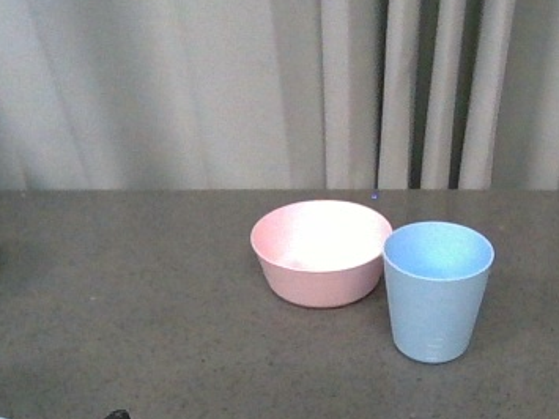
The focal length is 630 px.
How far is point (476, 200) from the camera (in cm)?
69.2
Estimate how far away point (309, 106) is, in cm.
66.2
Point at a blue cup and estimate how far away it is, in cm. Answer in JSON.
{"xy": [440, 262], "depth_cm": 47.9}
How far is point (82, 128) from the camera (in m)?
0.688
